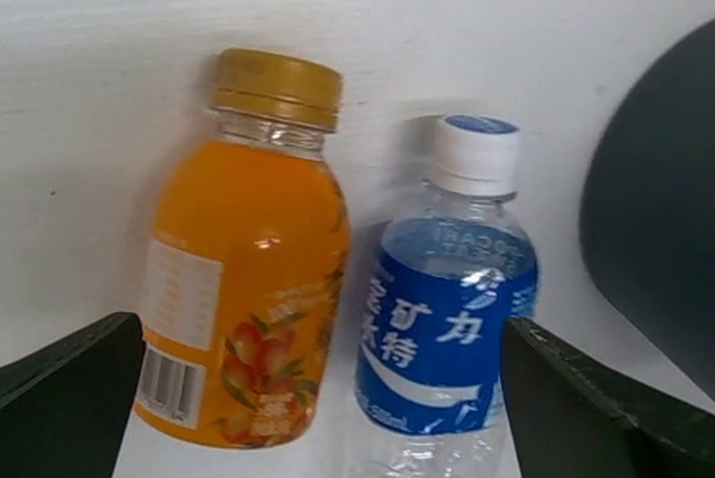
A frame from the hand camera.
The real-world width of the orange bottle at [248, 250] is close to 5.7 cm.
